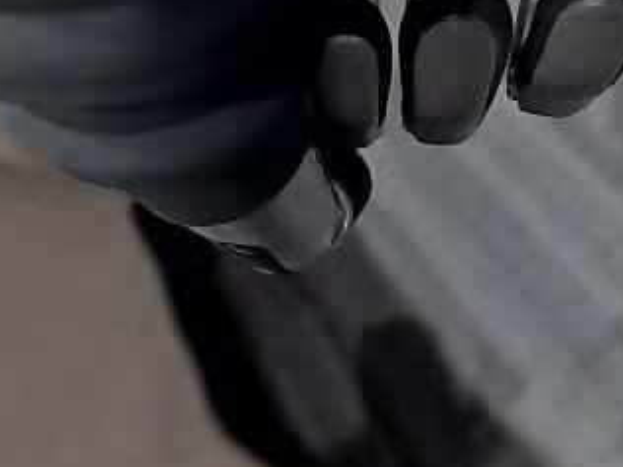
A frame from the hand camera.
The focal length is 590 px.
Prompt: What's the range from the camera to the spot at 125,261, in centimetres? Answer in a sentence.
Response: The spot at 125,261 is at a depth of 43.3 cm.

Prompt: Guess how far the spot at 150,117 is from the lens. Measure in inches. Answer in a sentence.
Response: From the lens, the spot at 150,117 is about 2.4 in away.

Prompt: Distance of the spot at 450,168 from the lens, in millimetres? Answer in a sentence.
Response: The spot at 450,168 has a depth from the camera of 639 mm.

